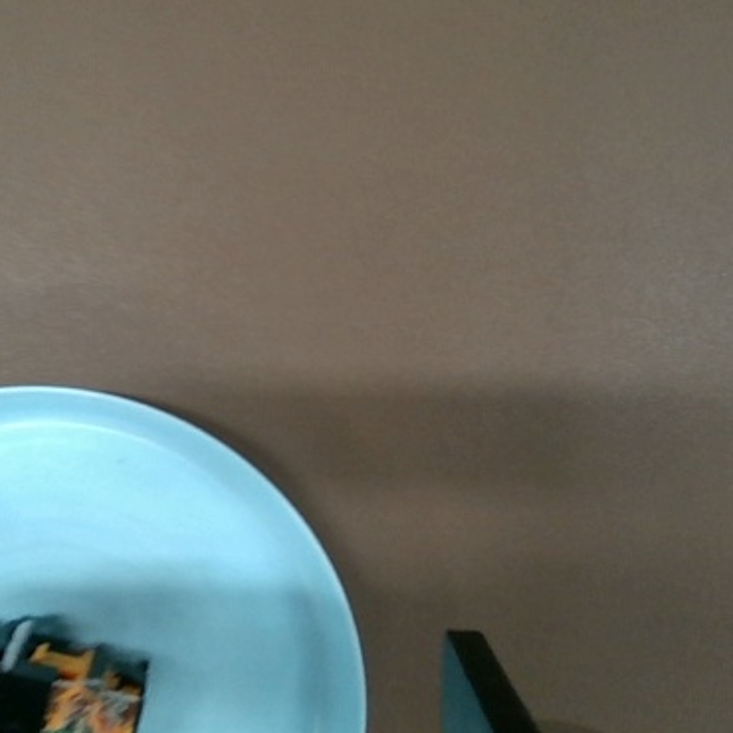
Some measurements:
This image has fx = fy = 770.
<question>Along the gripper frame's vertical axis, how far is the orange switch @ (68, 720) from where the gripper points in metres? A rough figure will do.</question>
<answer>down 0.03 m</answer>
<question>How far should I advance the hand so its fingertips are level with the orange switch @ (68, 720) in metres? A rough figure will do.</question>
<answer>0.04 m</answer>
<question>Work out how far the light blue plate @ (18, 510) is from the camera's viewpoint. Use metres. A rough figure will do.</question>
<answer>0.23 m</answer>
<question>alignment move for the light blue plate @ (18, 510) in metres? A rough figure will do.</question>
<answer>left 0.06 m, then up 0.02 m</answer>
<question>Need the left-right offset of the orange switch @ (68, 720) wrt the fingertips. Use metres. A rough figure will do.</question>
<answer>left 0.04 m</answer>
